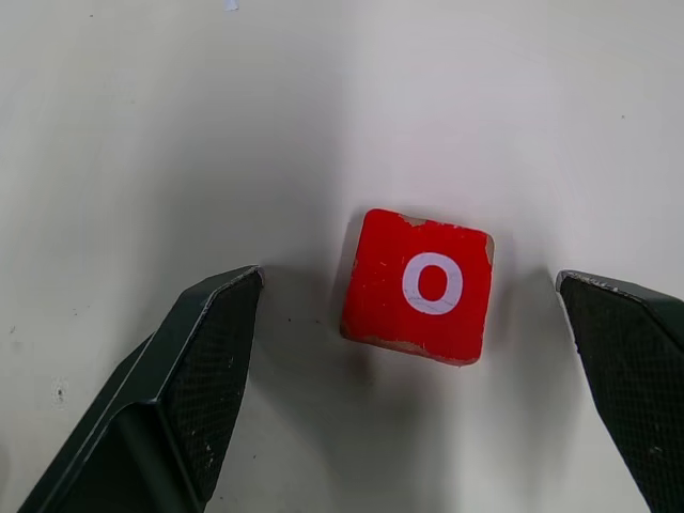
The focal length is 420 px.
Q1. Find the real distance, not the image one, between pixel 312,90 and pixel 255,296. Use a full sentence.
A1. distance from pixel 312,90 to pixel 255,296 is roughly 6.1cm

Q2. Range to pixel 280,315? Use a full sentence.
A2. The photo places pixel 280,315 at a depth of 10.2cm.

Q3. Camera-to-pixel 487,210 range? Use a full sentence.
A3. From the viewpoint of this photo, pixel 487,210 is 11.1cm away.

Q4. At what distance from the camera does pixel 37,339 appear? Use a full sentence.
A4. Pixel 37,339 sits 9.9cm from the camera.

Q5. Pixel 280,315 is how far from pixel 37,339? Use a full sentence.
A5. As the crow flies, pixel 37,339 to pixel 280,315 is 5.8cm.

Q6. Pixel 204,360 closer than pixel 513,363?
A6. Yep

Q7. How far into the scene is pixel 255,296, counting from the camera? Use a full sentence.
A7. From the lens, pixel 255,296 is about 9.7cm away.

